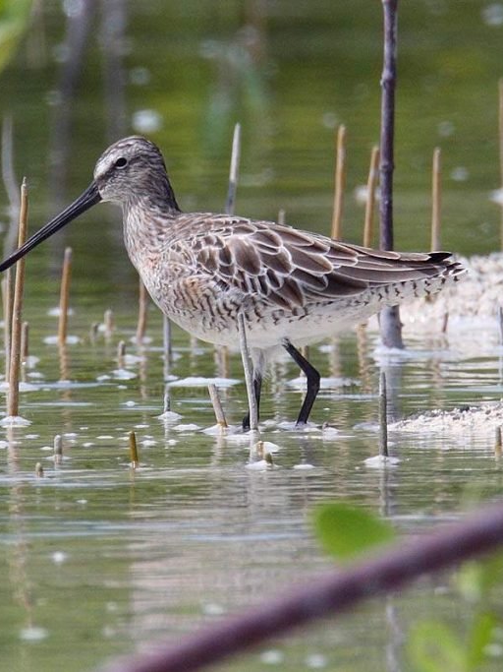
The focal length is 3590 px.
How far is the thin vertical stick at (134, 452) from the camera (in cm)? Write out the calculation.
Edge pixels: (131, 430), (135, 469)
Real size ≈ 14.2 cm
Size in the image = √((135 − 131)² + (469 − 430)²) = 39 px
Distance = focal length × real size ÷ size in the image = 3590 × 14.2 ÷ 39 = 1307.1 cm
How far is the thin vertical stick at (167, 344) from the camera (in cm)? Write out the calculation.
Edge pixels: (167, 317), (167, 380)
Real size ≈ 31.8 cm
Size in the image = 380 − 317 = 63 px
Distance = focal length × real size ÷ size in the image = 3590 × 31.8 ÷ 63 = 1812.1 cm
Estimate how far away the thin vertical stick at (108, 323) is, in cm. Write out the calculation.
Edge pixels: (108, 308), (108, 339)
Real size ≈ 16.6 cm
Size in the image = 339 − 308 = 31 px
Distance = focal length × real size ÷ size in the image = 3590 × 16.6 ÷ 31 = 1922.4 cm
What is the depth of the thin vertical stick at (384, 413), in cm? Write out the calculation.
Edge pixels: (382, 370), (384, 457)
Real size ≈ 30.7 cm
Size in the image = √((384 − 382)² + (457 − 370)²) = 87 px
Distance = focal length × real size ÷ size in the image = 3590 × 30.7 ÷ 87 = 1266.8 cm
